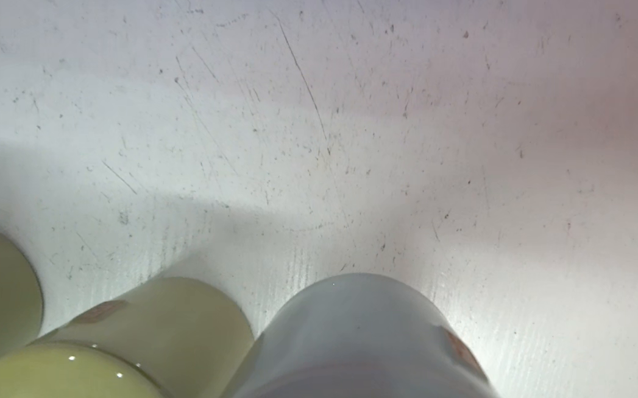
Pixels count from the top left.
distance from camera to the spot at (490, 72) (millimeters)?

191

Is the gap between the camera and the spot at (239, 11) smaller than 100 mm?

no

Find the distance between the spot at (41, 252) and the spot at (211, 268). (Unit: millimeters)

87

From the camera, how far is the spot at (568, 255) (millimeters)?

192

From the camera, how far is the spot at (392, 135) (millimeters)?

200

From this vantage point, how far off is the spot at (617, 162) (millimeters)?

185

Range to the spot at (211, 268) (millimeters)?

218

